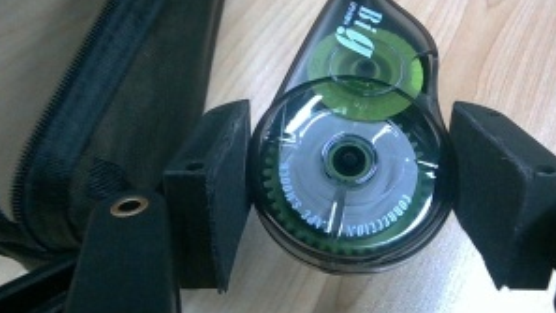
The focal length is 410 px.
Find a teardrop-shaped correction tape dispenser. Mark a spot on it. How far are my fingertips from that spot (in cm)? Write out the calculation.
Where the fingertips would meet: pixel (347, 147), depth ≈ 11.4 cm
Teardrop-shaped correction tape dispenser: pixel (352, 165), depth ≈ 9.3 cm
Ahead = object depth - fingertip depth = 9.3 - 11.4 = -2.1 cm
Right of the fingertips ≈ 0.0 cm
Down from the fingertips ≈ 0.3 cm
Total distance = sqrt(ahead^2 + right^2 + down^2) = sqrt((-2.1)^2 + 0.0^2 + 0.3^2) = 2.1 cm
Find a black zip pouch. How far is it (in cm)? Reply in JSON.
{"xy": [62, 105], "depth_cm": 10.7}
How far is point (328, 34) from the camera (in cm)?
10.6
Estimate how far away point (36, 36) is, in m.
0.219
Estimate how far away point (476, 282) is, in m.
0.149
